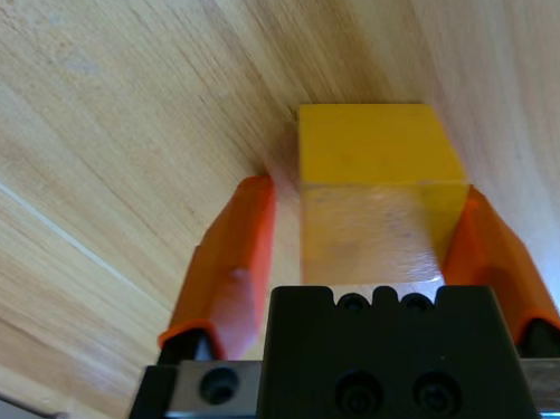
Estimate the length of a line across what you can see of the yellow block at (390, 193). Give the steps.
Actual size ≈ 4.0 cm
Edge pixels: (302, 195), (466, 193)
Size in pixels = √((466 - 302)² + (195 - 193)²) = 164 px
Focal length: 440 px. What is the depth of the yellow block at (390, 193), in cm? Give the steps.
Depth = focal length × actual size / size in pixels = 440 × 4.0 / 164 = 10.7 cm
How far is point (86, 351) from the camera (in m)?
0.203
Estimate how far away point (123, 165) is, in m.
0.140
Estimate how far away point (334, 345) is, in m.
0.071
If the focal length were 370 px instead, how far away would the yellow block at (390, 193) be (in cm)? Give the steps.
Depth = focal length × actual size / size in pixels = 370 × 4.0 / 164 = 9.0 cm
